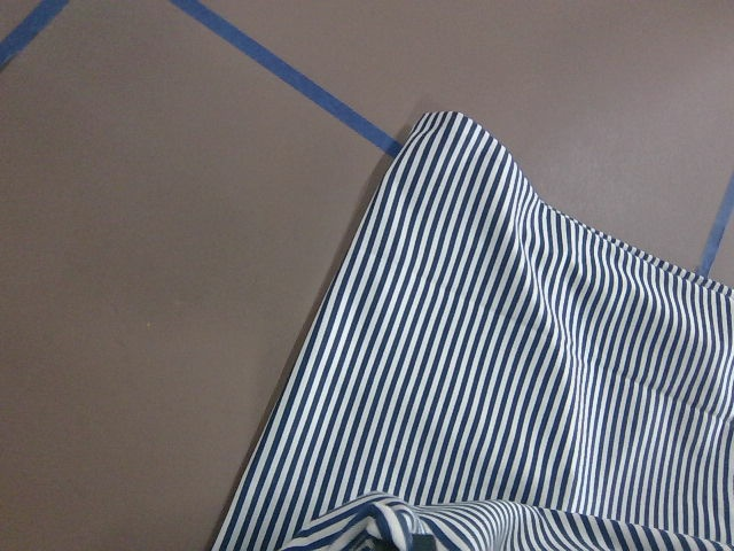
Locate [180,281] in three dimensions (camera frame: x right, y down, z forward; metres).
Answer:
(-0.094, 0.002, 0.268)

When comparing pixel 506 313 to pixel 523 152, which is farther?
pixel 523 152

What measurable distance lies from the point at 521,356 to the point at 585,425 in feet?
0.18

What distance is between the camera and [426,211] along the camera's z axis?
29.8cm

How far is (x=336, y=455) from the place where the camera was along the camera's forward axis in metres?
0.27

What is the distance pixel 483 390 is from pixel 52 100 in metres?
0.27

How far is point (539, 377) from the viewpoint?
0.972 ft

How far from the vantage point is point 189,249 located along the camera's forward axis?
10.68 inches

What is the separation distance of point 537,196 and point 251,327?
0.605 feet

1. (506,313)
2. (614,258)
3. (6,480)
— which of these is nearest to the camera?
(6,480)

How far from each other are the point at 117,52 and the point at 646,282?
1.074 feet

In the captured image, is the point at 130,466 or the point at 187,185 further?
the point at 187,185

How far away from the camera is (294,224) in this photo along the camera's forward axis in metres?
0.29

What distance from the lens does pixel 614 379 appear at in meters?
0.32

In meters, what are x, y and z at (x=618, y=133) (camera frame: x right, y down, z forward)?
(0.165, -0.095, 0.350)

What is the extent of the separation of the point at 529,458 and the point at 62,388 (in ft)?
0.78

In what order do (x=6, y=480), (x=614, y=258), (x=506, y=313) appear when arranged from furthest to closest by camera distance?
1. (x=614, y=258)
2. (x=506, y=313)
3. (x=6, y=480)

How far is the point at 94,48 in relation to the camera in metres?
0.28

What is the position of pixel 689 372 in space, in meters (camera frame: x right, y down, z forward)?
(0.194, 0.056, 0.321)

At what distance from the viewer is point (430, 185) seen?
0.30m

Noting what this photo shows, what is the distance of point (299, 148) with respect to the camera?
0.30 metres

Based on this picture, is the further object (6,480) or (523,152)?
(523,152)

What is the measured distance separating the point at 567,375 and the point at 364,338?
0.12 m
